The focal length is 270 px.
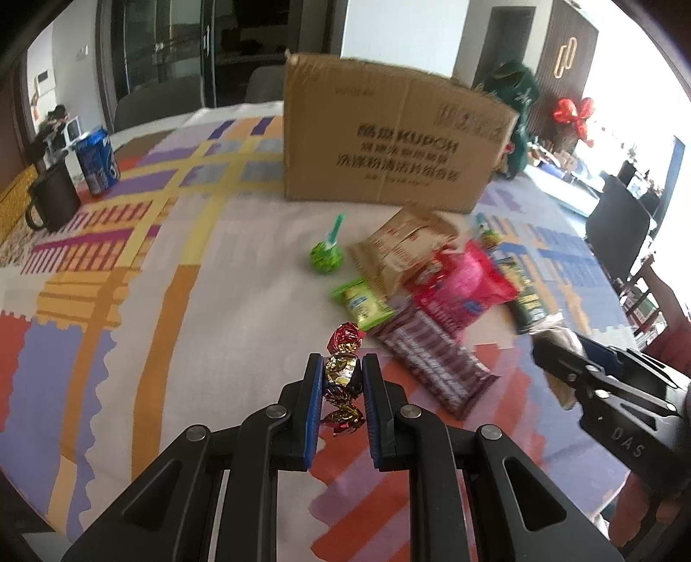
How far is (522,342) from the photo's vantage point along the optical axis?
0.193 m

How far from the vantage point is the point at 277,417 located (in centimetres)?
7.0

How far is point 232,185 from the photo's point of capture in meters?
0.281

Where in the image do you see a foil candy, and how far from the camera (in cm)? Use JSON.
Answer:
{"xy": [340, 374], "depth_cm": 10.1}

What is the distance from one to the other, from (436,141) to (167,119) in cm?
74.4

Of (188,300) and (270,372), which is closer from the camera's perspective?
(270,372)

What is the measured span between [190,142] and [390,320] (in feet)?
1.542

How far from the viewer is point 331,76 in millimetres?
159

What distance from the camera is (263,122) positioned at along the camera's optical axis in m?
0.439

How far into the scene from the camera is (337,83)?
0.164 meters

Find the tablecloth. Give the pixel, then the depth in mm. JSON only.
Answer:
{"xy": [129, 302], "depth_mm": 173}

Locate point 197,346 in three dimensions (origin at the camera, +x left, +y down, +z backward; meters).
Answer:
(0.100, 0.036, -0.162)

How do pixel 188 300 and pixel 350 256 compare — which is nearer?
pixel 188 300

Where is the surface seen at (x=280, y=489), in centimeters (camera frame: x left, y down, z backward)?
(3.5, 10.9, -11.7)

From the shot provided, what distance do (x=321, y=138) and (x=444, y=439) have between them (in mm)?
236

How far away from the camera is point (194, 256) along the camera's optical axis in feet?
0.689

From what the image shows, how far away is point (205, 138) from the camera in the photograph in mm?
381

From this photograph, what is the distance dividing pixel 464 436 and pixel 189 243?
254 mm

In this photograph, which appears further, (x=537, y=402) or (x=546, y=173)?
(x=546, y=173)
